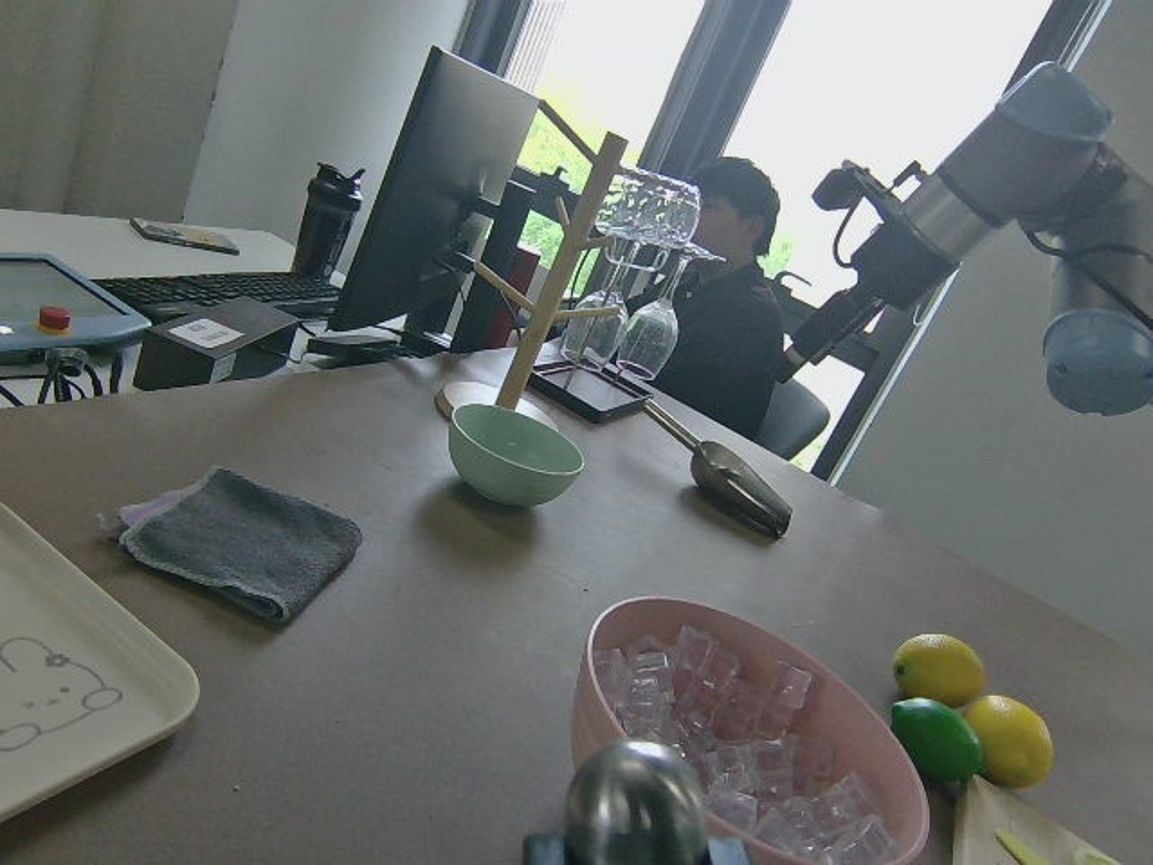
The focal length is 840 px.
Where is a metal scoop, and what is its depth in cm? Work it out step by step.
Location: (726, 478)
Edges: (647, 401), (780, 535)
Apparent size = √((780 - 647)² + (535 - 401)²) = 189 px
Physical size ≈ 24.0 cm
Depth = focal length × physical size / apparent size = 840 × 24.0 / 189 = 106.7 cm
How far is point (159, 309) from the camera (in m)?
1.064
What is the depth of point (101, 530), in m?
0.520
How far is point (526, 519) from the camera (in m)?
0.774
